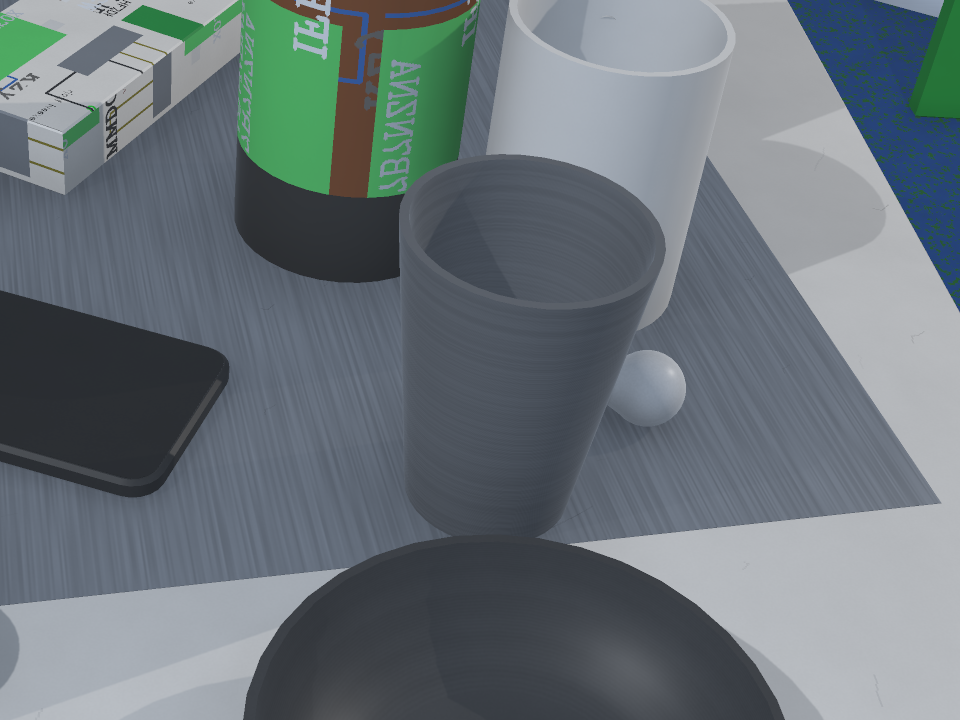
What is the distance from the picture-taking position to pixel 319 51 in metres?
0.560

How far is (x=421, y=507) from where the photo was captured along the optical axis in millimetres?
525

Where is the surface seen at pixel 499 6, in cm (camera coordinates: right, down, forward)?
(1.0, -18.3, 82.3)

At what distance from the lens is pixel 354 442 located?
551 mm

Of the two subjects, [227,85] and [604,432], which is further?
[227,85]

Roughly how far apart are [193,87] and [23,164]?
103mm

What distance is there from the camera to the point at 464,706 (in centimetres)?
46.4

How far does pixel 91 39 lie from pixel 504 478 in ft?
1.012

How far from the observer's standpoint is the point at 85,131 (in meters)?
0.640

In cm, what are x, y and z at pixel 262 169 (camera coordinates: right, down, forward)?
(-8.3, -7.2, 60.4)

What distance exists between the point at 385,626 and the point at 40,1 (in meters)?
0.375

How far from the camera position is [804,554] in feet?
1.763

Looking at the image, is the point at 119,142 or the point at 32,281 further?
the point at 119,142

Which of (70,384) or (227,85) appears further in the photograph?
(227,85)

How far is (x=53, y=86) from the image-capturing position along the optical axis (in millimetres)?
649

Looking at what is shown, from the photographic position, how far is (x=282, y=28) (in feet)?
1.844

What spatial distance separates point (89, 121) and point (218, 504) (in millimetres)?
200
